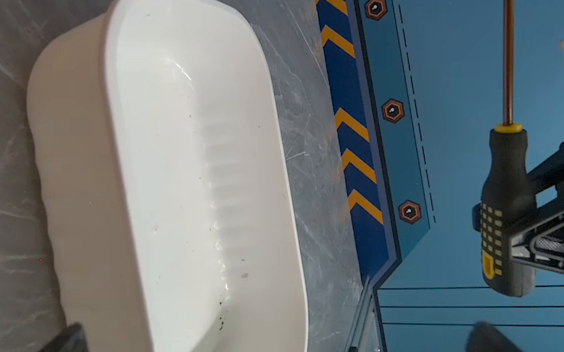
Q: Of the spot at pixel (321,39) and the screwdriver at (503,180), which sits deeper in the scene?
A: The spot at pixel (321,39).
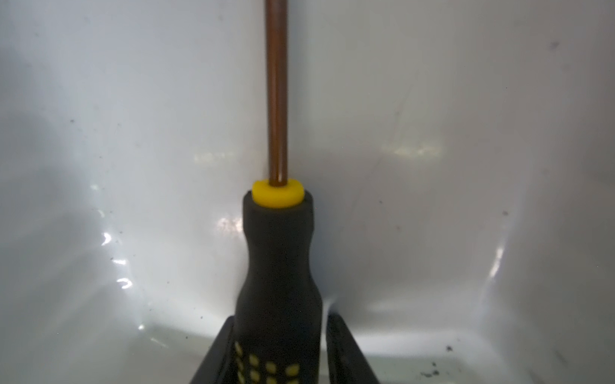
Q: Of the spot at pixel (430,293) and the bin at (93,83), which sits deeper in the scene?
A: The spot at pixel (430,293).
